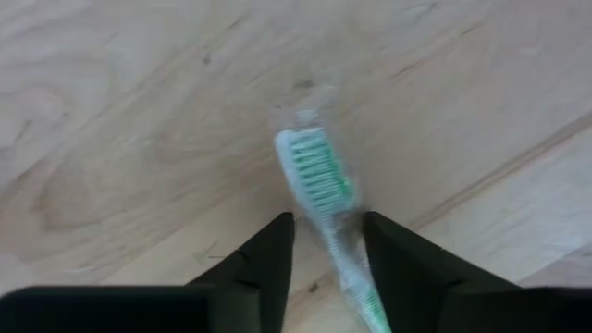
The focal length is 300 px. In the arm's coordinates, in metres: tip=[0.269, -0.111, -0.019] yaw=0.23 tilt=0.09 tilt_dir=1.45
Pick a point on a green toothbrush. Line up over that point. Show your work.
Green toothbrush: pixel (318, 176)
Going straight down, the gripper lands at: (325, 221)
Error right in the image ≈ -0.003 m
Error up in the image ≈ 0.021 m
Image right, in the arm's axes = (cos(yaw), sin(yaw)) = (cos(0.23), sin(0.23)) = (0.974, 0.228)
Image up, in the arm's axes = (-sin(yaw), cos(yaw)) = (-0.228, 0.974)
Move = error right × image right + error up × image up = -0.003 × (0.974, 0.228) + 0.021 × (-0.228, 0.974) = (-0.008, 0.020) m
Goal = tip + move = (0.269, -0.111) + (-0.008, 0.020) = (0.261, -0.091) m
Distance to move = √((-0.008)² + 0.020²) = 0.022 m
Lined up already (within 0.02 m)? 0.022 ≥ 0.02, so no
